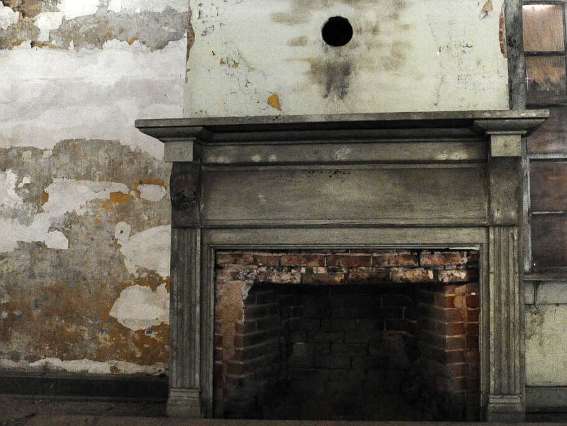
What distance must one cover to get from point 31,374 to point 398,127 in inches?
120

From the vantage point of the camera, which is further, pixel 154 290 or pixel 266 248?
pixel 154 290

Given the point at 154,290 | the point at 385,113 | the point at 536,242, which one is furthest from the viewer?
the point at 154,290

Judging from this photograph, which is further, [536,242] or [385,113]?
[536,242]

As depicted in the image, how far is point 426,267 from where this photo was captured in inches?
93.4

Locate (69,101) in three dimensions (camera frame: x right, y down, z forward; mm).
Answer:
(-1455, -772, 3636)

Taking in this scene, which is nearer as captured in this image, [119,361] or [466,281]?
[466,281]

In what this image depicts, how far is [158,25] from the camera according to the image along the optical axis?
3.51m

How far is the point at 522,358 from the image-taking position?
219cm

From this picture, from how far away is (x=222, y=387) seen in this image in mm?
2608

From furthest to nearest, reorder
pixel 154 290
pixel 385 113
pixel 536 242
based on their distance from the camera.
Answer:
1. pixel 154 290
2. pixel 536 242
3. pixel 385 113

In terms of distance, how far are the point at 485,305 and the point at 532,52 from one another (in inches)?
66.9

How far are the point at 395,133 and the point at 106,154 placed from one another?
6.97 feet

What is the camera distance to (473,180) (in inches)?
90.7

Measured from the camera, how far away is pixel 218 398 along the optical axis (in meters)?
2.60

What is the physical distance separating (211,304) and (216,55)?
4.51ft

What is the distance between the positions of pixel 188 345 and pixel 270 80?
1500mm

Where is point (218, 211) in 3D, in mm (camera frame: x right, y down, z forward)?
(-325, -7, 2626)

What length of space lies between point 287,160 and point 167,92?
4.43 feet

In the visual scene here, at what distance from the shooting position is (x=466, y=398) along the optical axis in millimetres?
2299

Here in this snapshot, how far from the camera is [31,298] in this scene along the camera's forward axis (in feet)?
11.9

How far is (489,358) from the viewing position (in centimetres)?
223

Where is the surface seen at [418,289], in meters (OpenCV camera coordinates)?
(0.80, 0.45, 2.68)
